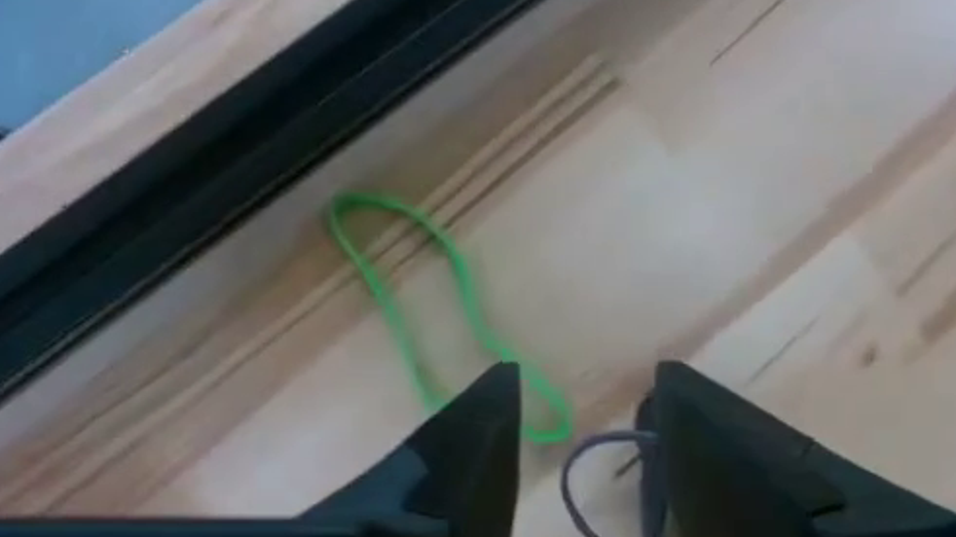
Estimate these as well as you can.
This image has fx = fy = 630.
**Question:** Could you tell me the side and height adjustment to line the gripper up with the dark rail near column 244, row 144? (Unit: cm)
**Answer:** 7.1 to the left, then 3.8 up

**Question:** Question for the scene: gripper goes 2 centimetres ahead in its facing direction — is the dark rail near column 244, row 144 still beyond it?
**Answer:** Yes.

